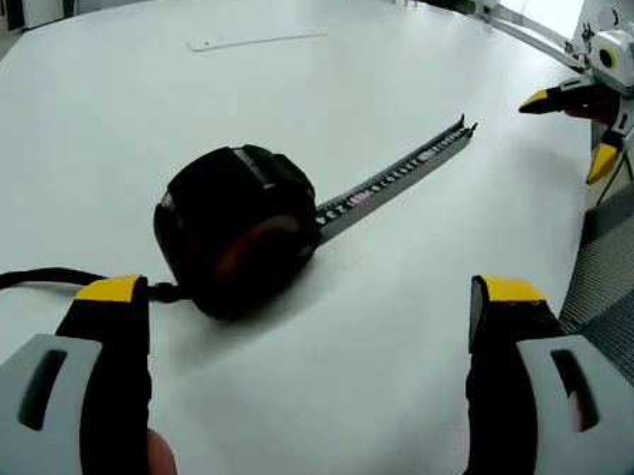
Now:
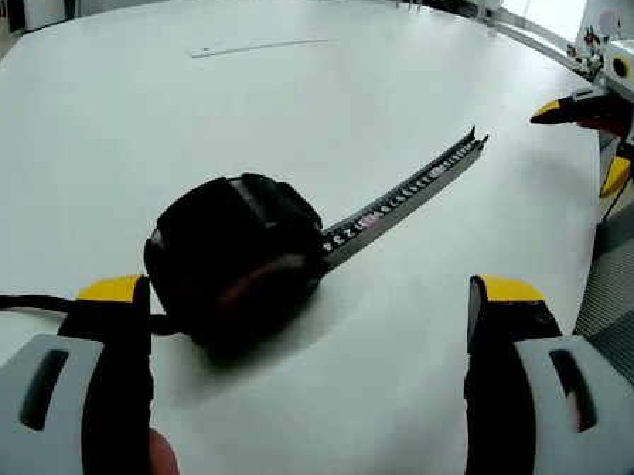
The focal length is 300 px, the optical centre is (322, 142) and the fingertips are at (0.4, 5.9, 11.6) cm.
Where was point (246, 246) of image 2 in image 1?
[247, 206]
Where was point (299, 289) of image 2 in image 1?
[293, 259]
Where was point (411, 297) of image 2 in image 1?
[401, 270]
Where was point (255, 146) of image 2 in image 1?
[253, 130]
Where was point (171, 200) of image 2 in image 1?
[181, 167]
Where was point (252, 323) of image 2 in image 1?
[251, 286]
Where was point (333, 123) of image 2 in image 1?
[328, 111]
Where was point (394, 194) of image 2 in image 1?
[384, 175]
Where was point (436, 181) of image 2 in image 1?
[425, 164]
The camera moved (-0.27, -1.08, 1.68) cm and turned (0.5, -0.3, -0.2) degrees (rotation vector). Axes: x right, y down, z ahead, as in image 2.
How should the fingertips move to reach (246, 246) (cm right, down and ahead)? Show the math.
Match in image 1: (247, 206)
Lens distortion: too large to triangulate
Depth by eye ≈ 10.0 cm
Right of the camera ≈ -2.7 cm
Down from the camera ≈ 3.7 cm
Offset = (right, down, depth) - fingertips = (-2.7, 3.7, 10.0) - (0.4, 5.9, 11.6) = (-3.1, -2.2, -1.6) cm
Between the fingers? no
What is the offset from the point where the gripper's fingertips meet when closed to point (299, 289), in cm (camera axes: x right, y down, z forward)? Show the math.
Match in image 1: (293, 259)
Lens distortion: too large to triangulate
Depth by eye ≈ 14.3 cm
Right of the camera ≈ -1.2 cm
Down from the camera ≈ 7.7 cm
Offset = (right, down, depth) - fingertips = (-1.2, 7.7, 14.3) - (0.4, 5.9, 11.6) = (-1.6, 1.8, 2.7) cm
Between the fingers? no
